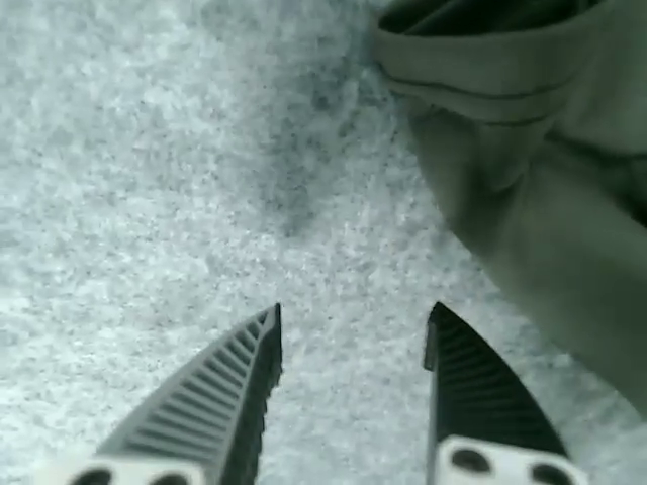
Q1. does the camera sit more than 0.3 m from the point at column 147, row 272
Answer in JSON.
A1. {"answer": false}

